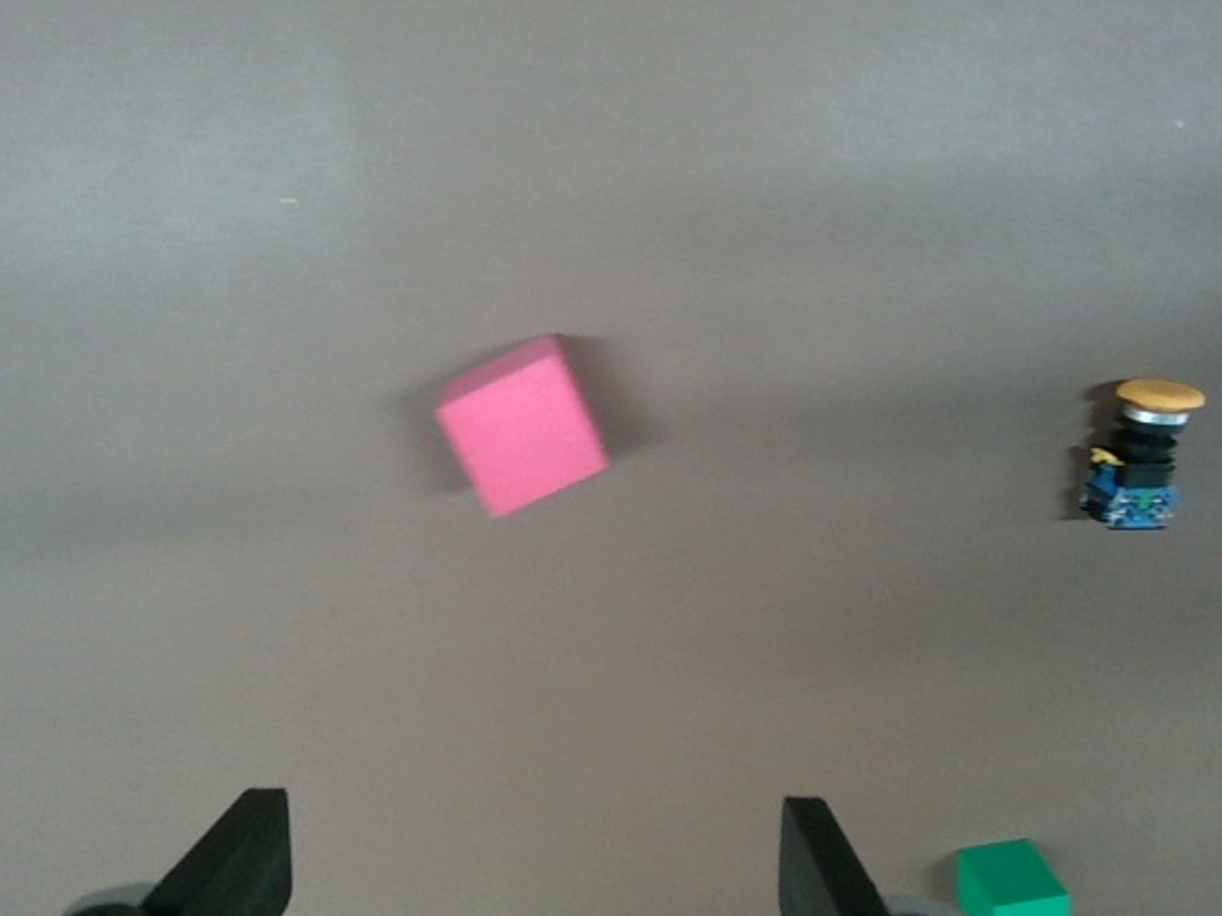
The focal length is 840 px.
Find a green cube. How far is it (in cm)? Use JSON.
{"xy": [1009, 893], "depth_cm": 53.0}
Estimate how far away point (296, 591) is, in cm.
47.2
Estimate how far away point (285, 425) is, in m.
0.44
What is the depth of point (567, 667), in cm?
49.9
